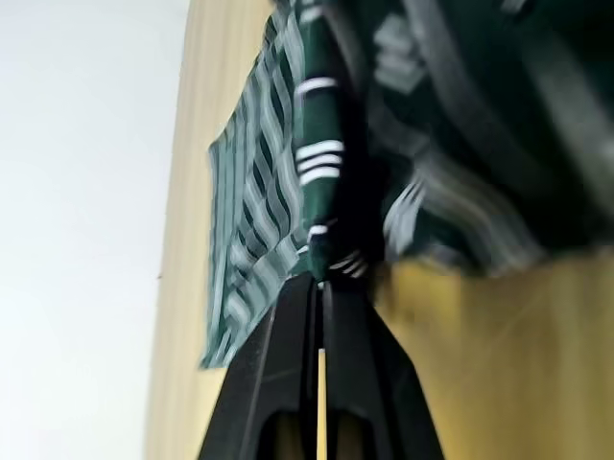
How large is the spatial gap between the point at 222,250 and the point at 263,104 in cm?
13.8

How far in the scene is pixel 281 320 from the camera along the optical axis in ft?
0.227

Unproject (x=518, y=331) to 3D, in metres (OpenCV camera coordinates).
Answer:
(0.068, 0.027, 0.096)

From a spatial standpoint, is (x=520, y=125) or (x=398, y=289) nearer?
(x=520, y=125)

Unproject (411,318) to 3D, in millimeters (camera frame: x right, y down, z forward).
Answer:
(44, 31, 128)

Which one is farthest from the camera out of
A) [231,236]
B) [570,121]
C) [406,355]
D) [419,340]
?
[231,236]

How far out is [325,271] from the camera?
90 mm

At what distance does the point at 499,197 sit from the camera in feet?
0.298

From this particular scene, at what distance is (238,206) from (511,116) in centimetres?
21.0

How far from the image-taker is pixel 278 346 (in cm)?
6.3

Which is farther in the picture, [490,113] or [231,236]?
[231,236]

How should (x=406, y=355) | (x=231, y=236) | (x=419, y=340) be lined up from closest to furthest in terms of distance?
(x=406, y=355) → (x=419, y=340) → (x=231, y=236)

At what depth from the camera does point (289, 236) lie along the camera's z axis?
17.9cm

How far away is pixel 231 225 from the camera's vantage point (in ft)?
0.871

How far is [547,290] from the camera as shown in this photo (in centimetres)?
9.2

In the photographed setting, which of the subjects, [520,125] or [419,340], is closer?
[520,125]

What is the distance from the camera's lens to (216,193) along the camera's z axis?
1.097 ft

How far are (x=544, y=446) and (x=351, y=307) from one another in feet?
0.251

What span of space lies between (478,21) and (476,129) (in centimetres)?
3.8

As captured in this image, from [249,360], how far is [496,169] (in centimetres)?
9.1

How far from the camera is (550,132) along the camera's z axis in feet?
0.285

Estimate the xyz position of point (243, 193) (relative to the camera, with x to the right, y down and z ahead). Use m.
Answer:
(-0.060, -0.048, 0.251)

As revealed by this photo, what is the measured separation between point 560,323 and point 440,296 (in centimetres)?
3.7
